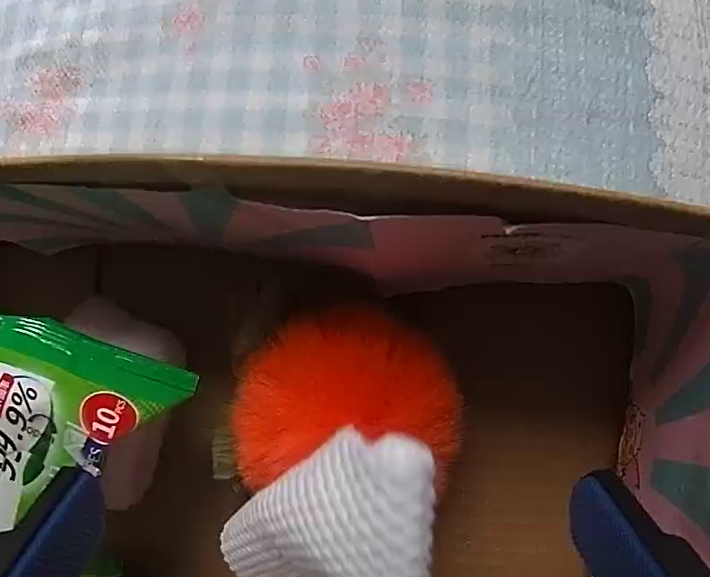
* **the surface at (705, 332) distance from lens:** 13.1 cm
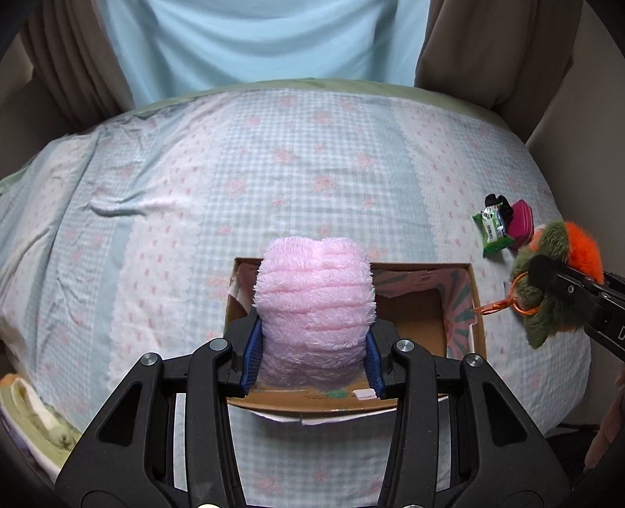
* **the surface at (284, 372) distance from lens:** 8.9 cm
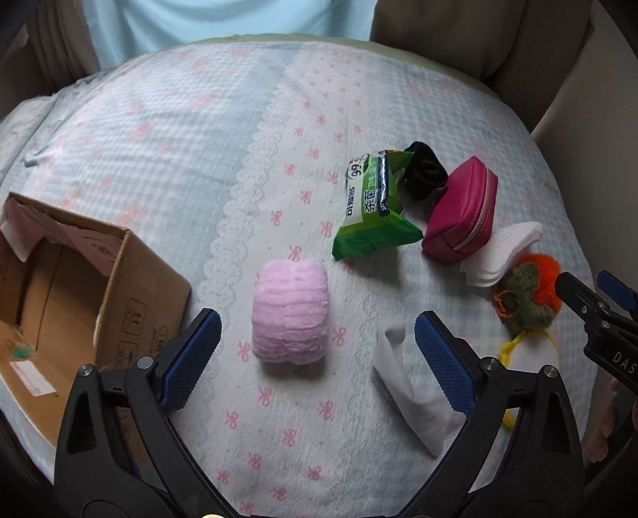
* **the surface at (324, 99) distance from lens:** 31.3 cm
